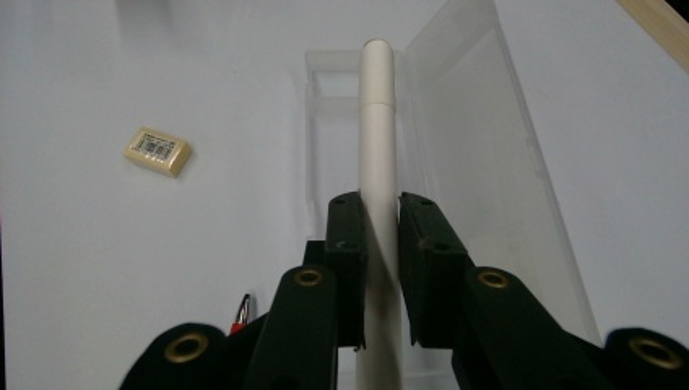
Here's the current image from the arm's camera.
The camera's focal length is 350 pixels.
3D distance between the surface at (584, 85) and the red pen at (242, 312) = 30.2 cm
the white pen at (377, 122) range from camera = 9.9 cm
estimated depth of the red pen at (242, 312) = 19.3 cm
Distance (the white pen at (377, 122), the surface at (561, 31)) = 29.8 cm
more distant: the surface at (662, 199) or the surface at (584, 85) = The surface at (584, 85)
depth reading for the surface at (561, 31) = 30.4 cm
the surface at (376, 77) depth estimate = 10.6 cm
